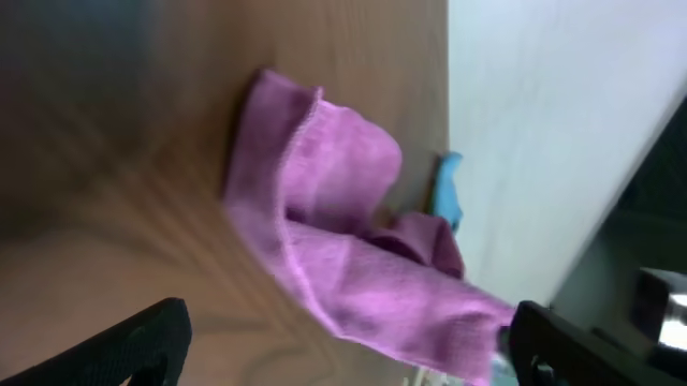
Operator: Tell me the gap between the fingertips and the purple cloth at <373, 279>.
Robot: It's 0.148 metres.
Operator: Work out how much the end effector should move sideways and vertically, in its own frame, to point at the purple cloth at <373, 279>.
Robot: It's 0.019 metres to the right and 0.086 metres down in the gripper's frame.
